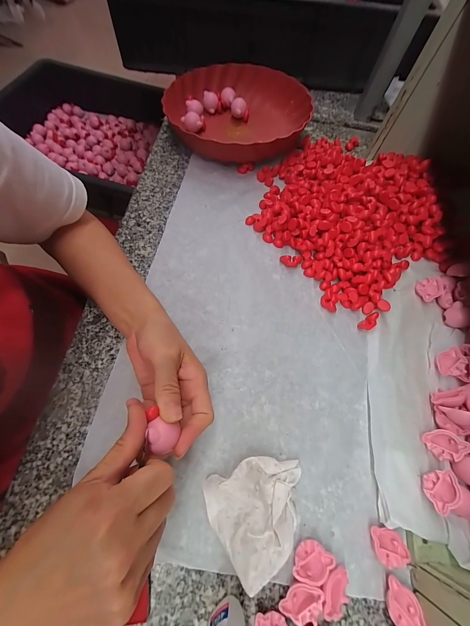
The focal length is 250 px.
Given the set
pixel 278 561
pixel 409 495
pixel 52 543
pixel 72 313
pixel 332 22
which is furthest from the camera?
pixel 332 22

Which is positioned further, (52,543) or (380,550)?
(380,550)

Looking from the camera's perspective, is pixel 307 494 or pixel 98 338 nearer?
pixel 307 494

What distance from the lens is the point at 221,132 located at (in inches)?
18.51

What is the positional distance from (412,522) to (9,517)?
37.4 cm

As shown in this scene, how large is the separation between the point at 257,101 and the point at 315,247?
34.6 cm

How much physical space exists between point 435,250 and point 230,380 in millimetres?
338

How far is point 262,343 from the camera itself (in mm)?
312

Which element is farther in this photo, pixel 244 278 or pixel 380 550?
pixel 244 278

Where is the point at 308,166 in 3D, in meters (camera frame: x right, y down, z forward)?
(0.123, -0.245, 0.420)

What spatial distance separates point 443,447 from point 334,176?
381 mm

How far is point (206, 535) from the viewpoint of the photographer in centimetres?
23.7

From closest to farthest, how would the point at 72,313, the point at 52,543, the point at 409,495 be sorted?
the point at 52,543 → the point at 409,495 → the point at 72,313

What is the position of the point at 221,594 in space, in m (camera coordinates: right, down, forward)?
(-0.012, 0.248, 0.222)

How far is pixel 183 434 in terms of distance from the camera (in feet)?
0.662

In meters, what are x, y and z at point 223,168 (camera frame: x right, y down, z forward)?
(-0.019, -0.247, 0.428)

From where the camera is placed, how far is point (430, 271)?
35.5 centimetres

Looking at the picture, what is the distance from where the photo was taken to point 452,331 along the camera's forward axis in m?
0.319

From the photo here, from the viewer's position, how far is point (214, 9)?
41.5cm

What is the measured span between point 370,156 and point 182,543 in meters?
0.608

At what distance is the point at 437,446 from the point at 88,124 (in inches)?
43.24

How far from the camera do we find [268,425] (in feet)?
0.909

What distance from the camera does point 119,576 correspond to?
135 millimetres
